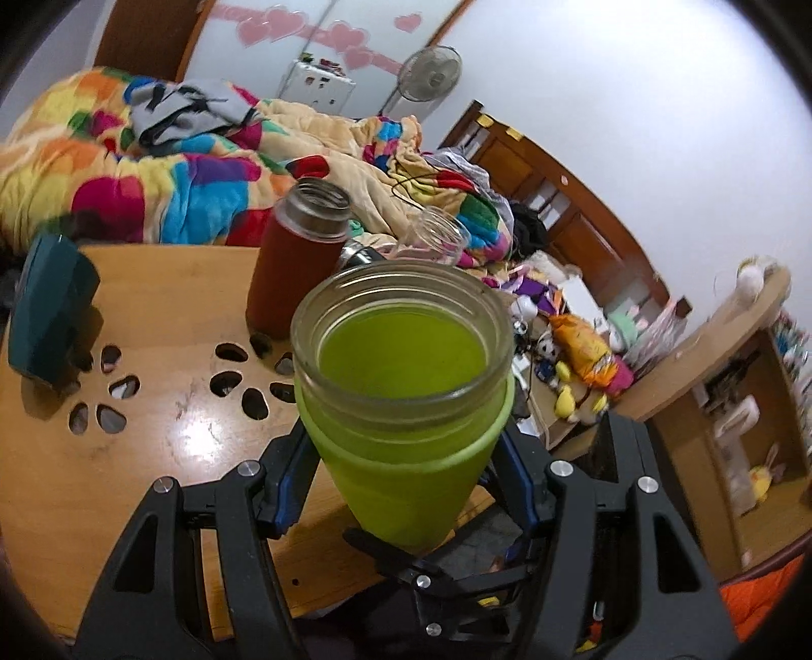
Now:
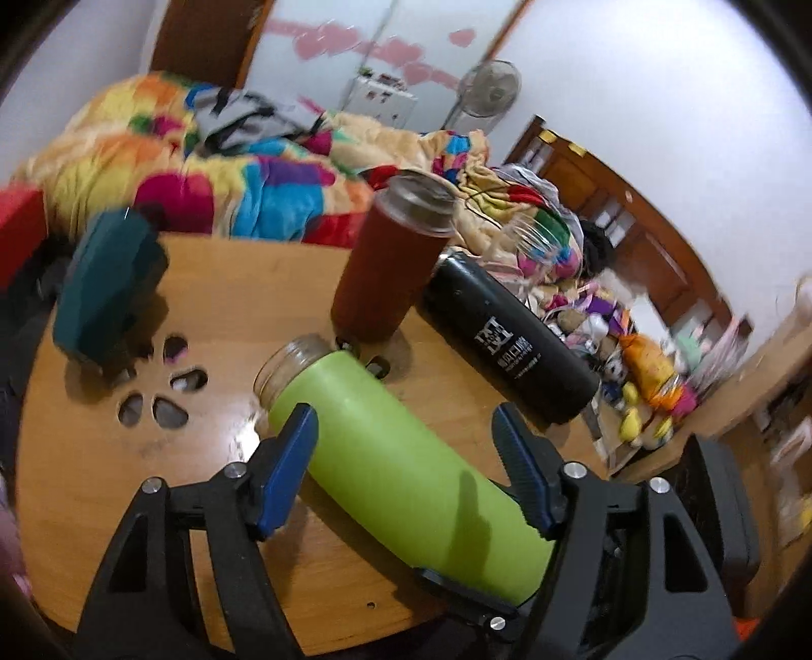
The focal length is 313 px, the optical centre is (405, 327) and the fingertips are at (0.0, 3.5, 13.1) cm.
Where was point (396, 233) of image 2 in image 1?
[292, 242]
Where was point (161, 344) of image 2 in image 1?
[99, 356]
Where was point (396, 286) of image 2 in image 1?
[297, 289]
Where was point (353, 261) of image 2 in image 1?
[259, 267]
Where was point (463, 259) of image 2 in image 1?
[369, 255]
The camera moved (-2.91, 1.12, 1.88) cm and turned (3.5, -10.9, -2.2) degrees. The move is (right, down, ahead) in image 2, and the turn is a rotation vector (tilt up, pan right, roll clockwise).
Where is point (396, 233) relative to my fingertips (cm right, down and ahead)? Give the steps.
Match in image 1: (292, 242)
Lens distortion: too large to triangulate
Depth by eye ≈ 18.6 cm
Right of the camera ≈ -0.6 cm
Down from the camera ≈ -5.8 cm
Offset = (right, down, depth) − fingertips = (-0.6, -5.8, 18.6) − (0.0, 3.5, 13.1) = (-0.6, -9.3, 5.5) cm
Between the fingers? no
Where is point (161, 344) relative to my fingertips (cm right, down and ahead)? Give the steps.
Match in image 1: (99, 356)
Lens distortion: too large to triangulate
Depth by eye ≈ 17.0 cm
Right of the camera ≈ -17.2 cm
Down from the camera ≈ 1.2 cm
Offset = (right, down, depth) − fingertips = (-17.2, 1.2, 17.0) − (0.0, 3.5, 13.1) = (-17.2, -2.3, 3.9) cm
Between the fingers? no
